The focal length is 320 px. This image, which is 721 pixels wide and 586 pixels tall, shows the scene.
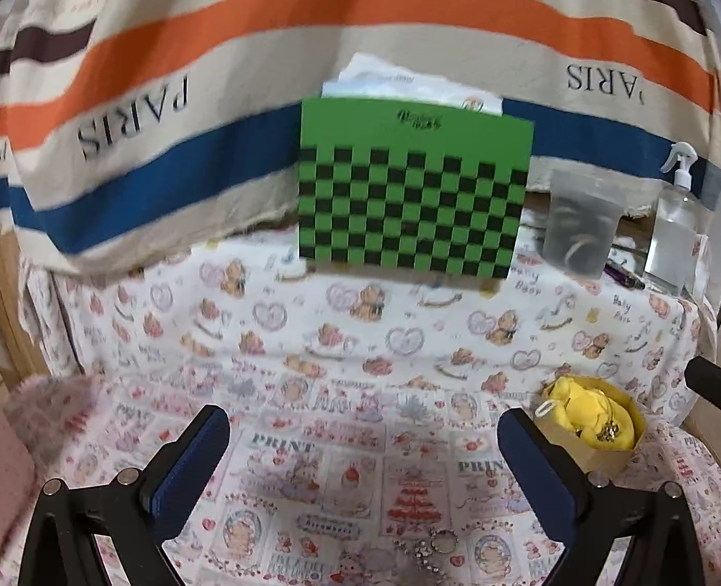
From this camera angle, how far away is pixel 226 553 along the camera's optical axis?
143 mm

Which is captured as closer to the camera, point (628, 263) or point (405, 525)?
point (405, 525)

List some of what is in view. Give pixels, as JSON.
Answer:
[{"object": "ring", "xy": [427, 551]}]

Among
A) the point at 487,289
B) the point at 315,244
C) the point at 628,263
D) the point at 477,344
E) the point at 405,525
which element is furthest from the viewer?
the point at 628,263

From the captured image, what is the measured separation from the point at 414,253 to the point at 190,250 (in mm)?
218

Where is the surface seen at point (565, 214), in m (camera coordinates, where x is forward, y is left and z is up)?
(0.274, -0.211, 0.085)

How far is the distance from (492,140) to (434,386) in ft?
0.819

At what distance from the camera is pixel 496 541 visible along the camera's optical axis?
160mm

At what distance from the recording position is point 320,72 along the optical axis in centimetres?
26.3

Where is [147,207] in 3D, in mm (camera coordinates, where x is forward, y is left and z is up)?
(248, 202, 86)

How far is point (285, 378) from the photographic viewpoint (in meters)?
0.326

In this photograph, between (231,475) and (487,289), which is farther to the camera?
(487,289)

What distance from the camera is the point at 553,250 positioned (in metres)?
0.298

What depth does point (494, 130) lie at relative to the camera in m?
0.197

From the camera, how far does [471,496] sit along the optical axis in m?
0.202

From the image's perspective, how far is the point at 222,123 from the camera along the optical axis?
0.764 feet

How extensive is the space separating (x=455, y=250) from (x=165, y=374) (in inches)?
13.07

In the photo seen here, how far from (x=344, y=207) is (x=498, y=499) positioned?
10.23 inches
